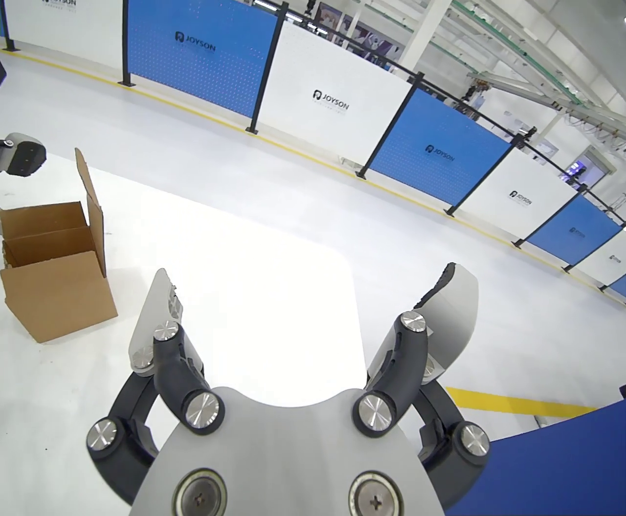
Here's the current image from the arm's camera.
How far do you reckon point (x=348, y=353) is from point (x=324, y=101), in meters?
2.490 meters
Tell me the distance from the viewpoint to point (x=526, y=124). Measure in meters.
3.875 meters
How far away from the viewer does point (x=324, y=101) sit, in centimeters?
223.7 centimeters
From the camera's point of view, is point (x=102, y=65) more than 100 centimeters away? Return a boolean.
true
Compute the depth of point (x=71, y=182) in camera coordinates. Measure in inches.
15.4 inches
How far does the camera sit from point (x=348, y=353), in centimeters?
35.9 centimeters
